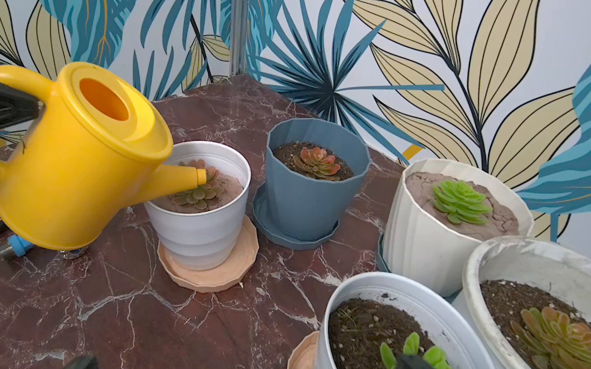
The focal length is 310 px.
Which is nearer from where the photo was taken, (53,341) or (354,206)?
(53,341)

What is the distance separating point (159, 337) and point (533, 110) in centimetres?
59.7

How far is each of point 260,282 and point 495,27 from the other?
488mm

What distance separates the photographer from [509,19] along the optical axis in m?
0.507

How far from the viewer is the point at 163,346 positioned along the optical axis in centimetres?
31.9

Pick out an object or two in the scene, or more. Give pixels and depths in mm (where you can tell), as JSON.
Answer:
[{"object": "succulent", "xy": [196, 191]}, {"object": "white pot", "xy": [202, 227], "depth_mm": 314}, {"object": "can", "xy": [78, 160], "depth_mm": 197}]

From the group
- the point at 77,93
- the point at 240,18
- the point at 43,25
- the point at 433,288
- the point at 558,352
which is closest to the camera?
the point at 77,93

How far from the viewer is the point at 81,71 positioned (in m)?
0.209

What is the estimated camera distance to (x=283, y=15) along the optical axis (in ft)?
2.437

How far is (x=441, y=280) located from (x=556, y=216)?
0.292m

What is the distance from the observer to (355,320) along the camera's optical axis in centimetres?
28.9

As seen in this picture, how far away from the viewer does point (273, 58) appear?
807 millimetres

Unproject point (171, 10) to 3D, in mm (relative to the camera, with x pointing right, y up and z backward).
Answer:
(-283, 365, -676)

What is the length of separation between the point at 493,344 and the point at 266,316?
218mm

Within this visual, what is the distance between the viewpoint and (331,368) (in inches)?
8.83

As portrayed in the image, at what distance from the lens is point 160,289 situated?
363 mm

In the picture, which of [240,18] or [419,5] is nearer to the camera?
[419,5]

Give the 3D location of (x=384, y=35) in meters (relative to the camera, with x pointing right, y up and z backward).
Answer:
(0.158, 0.256, -0.621)
